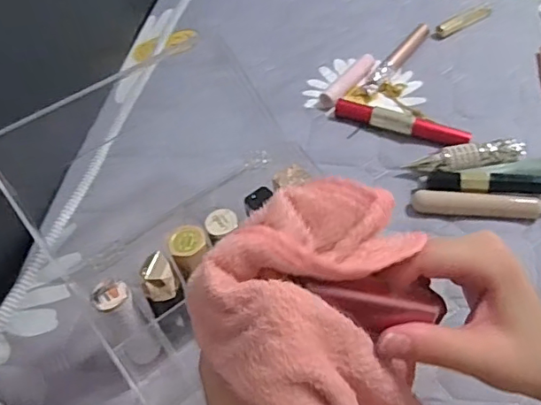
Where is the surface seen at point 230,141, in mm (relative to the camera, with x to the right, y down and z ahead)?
(-38, -59, 530)

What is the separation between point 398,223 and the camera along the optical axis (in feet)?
1.495

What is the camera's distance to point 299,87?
0.566 m

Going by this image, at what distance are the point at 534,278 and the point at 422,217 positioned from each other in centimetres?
9.7

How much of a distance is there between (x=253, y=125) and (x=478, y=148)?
8.35 inches

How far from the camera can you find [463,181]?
44.5 cm

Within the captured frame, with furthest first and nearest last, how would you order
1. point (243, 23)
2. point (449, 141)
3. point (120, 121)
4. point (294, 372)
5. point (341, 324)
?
1. point (243, 23)
2. point (120, 121)
3. point (449, 141)
4. point (341, 324)
5. point (294, 372)

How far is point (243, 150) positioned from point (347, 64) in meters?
0.160

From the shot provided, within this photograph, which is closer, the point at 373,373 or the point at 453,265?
the point at 373,373

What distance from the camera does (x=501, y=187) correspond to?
1.450 feet

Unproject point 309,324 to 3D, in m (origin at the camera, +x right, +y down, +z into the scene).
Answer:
(0.014, 0.045, 0.201)

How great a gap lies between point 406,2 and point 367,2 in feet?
0.157

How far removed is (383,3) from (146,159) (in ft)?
1.135

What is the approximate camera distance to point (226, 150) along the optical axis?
1.719 ft

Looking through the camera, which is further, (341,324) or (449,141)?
(449,141)

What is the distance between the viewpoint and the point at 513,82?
0.552 metres

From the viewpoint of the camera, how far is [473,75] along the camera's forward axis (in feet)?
1.848

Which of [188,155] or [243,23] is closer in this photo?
[188,155]

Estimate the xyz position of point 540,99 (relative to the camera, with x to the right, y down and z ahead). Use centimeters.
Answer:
(27.2, -10.4, 53.5)

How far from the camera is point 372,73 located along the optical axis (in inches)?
21.90

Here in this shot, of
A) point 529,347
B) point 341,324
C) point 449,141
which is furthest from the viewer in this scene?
point 449,141

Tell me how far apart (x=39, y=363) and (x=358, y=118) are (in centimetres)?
34.0

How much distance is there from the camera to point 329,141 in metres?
0.517
